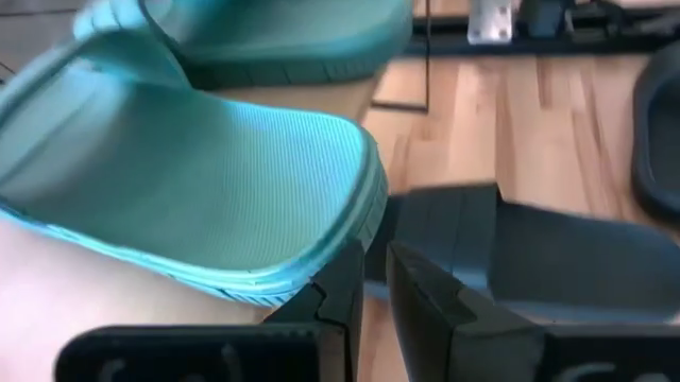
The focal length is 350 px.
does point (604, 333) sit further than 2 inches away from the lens No
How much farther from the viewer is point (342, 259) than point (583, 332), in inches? The additional distance from the camera to point (342, 259), beyond point (583, 332), is 2.1 inches.
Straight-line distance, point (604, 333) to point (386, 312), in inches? The distance of point (604, 333) from point (386, 312) is about 10.0 inches.
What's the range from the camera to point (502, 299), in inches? Measured from the camera, point (502, 299) is 8.8 inches away.
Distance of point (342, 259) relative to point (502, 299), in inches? The straight-line distance between point (502, 299) and point (342, 259) is 7.0 inches.
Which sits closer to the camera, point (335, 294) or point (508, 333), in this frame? Of point (335, 294) and point (508, 333), the shallower in depth is point (508, 333).
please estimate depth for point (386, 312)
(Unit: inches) From the viewpoint of this photo, point (386, 312) is 10.9 inches away.
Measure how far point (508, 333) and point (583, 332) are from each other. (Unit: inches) The segment joining point (508, 333) and point (583, 332) has a length of 0.4 inches.
